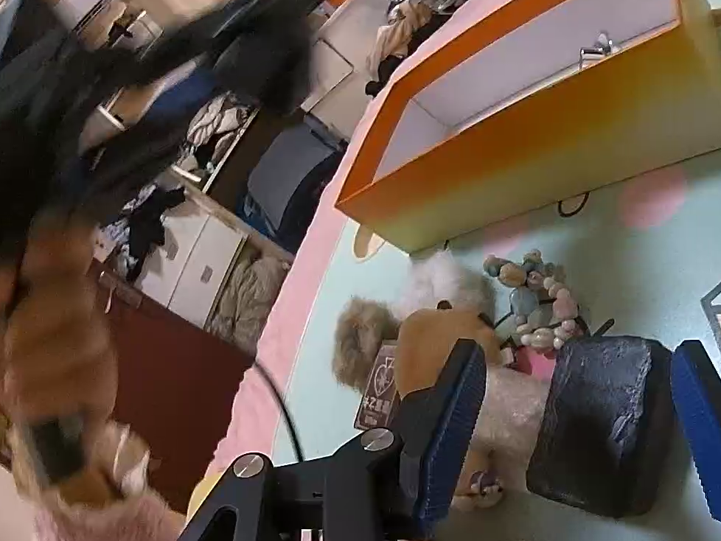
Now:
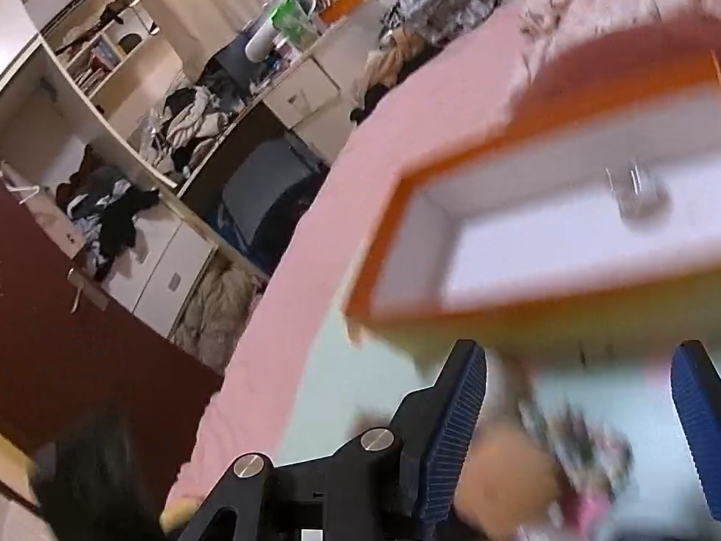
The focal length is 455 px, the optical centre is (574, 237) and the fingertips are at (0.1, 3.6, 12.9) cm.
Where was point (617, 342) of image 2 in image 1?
[592, 187]
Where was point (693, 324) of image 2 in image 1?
[662, 155]
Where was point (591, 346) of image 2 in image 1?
[568, 197]
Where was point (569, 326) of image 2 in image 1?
[545, 171]
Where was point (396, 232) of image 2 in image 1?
[390, 134]
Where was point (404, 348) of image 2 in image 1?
[402, 248]
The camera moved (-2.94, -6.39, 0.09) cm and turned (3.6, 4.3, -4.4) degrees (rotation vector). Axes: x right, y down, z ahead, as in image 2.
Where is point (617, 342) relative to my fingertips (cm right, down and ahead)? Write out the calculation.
Same point in image 1: (592, 187)
Lens distortion: small
Without the rotation = (592, 187) rotated by (-3.6, -4.3, 4.4) degrees = (561, 216)
Parallax in y = 216 - 342 = -126 px
Pixels from centre = 216 - 237 = -21 px
Depth = (focal length · move down - pixels from centre · move ahead) / parallax = (455 · (-6.39) - (-21) · 0.09) / (-126) = (-2907.45 - (-1.89)) / (-126) = -2905.56 / (-126) = 23.1 cm
Right of the camera = (x - centre x) · depth / focal length = (617 - 574) · 23.1 / 455 = 2.2 cm
Down from the camera = (y - centre y) · depth / focal length = (342 - 237) · 23.1 / 455 = 5.3 cm
Offset = (right, down, depth) - fingertips = (2.2, 5.3, 23.1) - (0.1, 3.6, 12.9) = (2.1, 1.7, 10.2) cm
Between the fingers? no
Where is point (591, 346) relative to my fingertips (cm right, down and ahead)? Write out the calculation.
Same point in image 1: (568, 197)
Lens distortion: small
Without the rotation = (568, 197) rotated by (-3.6, -4.3, 4.4) degrees = (536, 224)
Parallax in y = 224 - 346 = -122 px
Pixels from centre = 224 - 237 = -13 px
Depth = (focal length · move down - pixels from centre · move ahead) / parallax = (455 · (-6.39) - (-13) · 0.09) / (-122) = (-2907.45 - (-1.17)) / (-122) = -2906.28 / (-122) = 23.8 cm
Right of the camera = (x - centre x) · depth / focal length = (591 - 574) · 23.8 / 455 = 0.9 cm
Down from the camera = (y - centre y) · depth / focal length = (346 - 237) · 23.8 / 455 = 5.7 cm
Offset = (right, down, depth) - fingertips = (0.9, 5.7, 23.8) - (0.1, 3.6, 12.9) = (0.8, 2.1, 10.9) cm
Between the fingers? no
